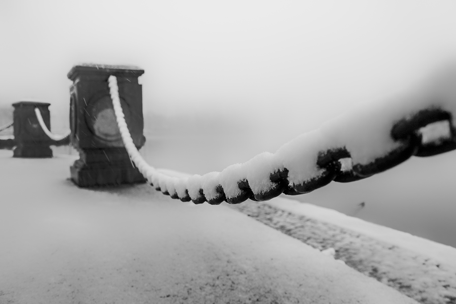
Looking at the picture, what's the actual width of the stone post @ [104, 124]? Approximately 0.54 m.
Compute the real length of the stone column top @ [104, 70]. Approximately 0.54 m.
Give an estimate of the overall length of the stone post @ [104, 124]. Approximately 0.88 m.
